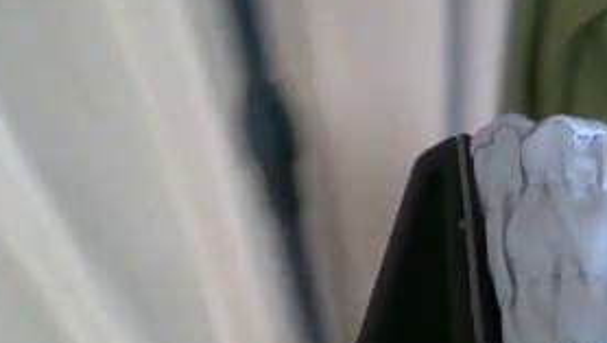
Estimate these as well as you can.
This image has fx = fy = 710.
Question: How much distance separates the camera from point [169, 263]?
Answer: 88.7 cm

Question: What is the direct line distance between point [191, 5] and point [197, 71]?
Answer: 6.3 cm

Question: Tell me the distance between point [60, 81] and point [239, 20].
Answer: 35.0 cm

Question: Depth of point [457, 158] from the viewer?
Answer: 12.2 cm

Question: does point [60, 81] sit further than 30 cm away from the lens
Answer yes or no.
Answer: Yes

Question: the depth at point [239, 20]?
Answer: 35.3 cm

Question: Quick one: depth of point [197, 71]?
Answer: 61.5 cm

